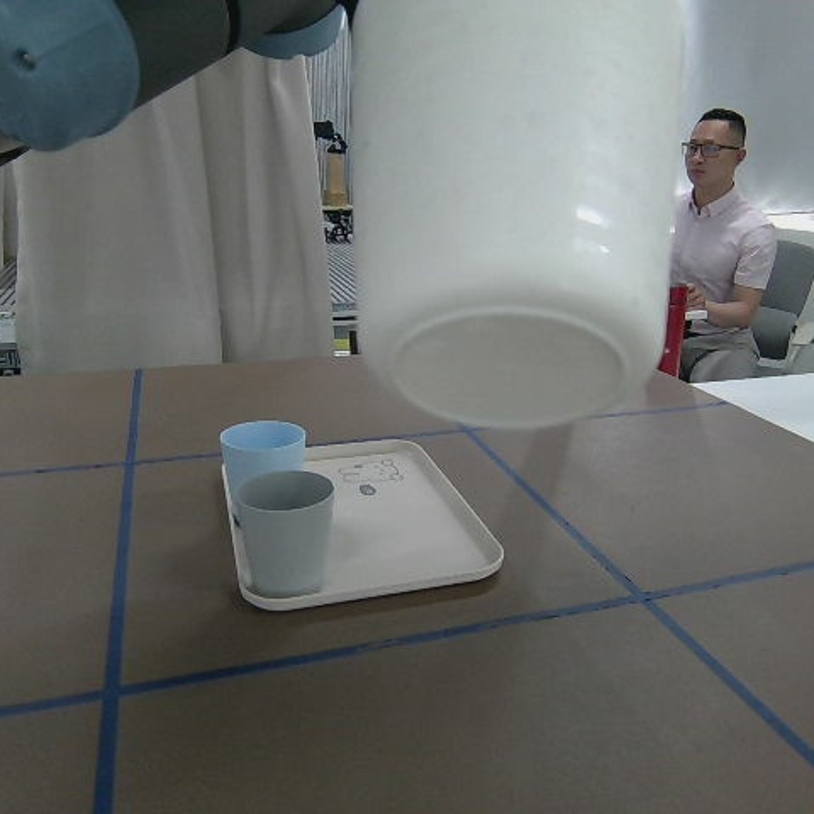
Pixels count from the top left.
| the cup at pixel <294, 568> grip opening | 3 in |
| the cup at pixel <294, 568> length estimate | 4 in |
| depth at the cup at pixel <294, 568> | 24 in |
